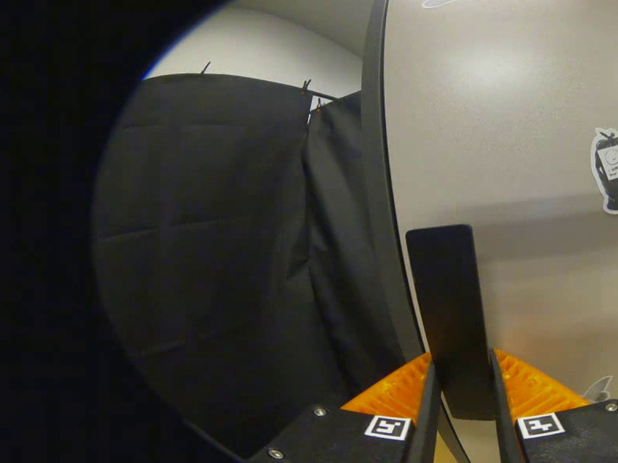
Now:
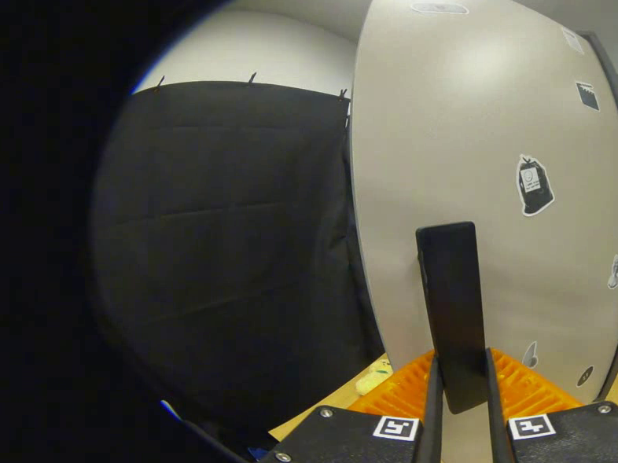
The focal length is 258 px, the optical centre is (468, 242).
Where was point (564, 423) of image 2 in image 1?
on the gripper
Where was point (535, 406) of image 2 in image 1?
on the gripper
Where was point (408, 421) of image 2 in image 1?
on the gripper
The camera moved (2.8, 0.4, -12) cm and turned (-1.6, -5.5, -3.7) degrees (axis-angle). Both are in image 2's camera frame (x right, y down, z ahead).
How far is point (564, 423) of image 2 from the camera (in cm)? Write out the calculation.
In image 1: it moves with the camera, so can't triangulate
Depth by eye ~ 6.3 cm
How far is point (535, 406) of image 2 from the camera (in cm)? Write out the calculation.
In image 1: it moves with the camera, so can't triangulate
Depth by eye ~ 8.6 cm
